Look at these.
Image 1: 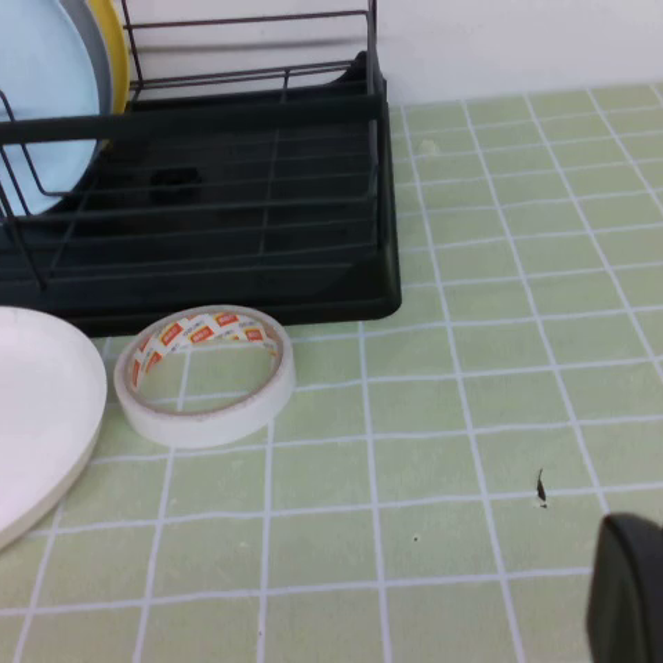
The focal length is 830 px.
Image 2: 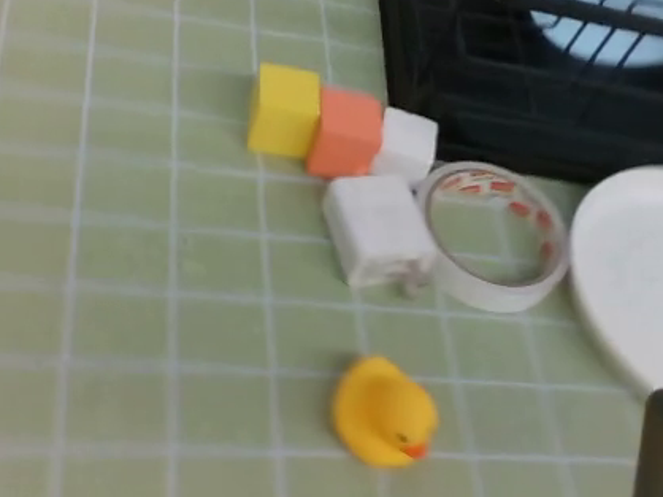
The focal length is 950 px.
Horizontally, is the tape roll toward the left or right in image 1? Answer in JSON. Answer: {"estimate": "left"}
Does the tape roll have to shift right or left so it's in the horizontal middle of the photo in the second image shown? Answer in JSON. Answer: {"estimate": "left"}
